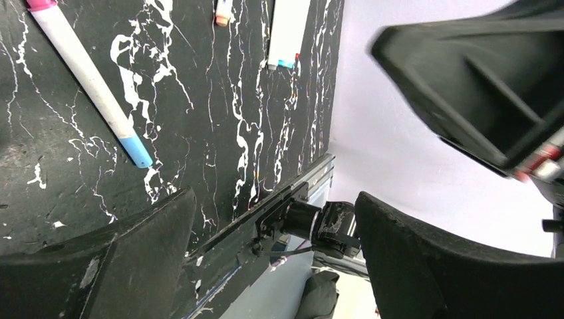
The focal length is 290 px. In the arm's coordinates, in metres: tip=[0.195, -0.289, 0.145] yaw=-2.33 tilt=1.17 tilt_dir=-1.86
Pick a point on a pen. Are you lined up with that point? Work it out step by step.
Pen: at (48, 14)
Spot straight below the gripper: (106, 154)
Gap right in the picture ~ -0.013 m
Gap up in the picture ~ 0.088 m
Picture right, in the arm's axes = (cos(yaw), sin(yaw)) = (cos(-2.33), sin(-2.33)) = (-0.688, -0.725)
Picture up, in the arm's axes = (-sin(yaw), cos(yaw)) = (0.725, -0.688)
Move = gap right * picture right + gap up * picture up = -0.013 * (-0.688, -0.725) + 0.088 * (0.725, -0.688) = (0.073, -0.051) m
Goal = tip + move = (0.195, -0.289) + (0.073, -0.051) = (0.268, -0.340) m
Distance to move = sqrt(0.073**2 + (-0.051)**2) = 0.089 m
Lined up (within 0.02 m)? 0.089 >= 0.02, so no
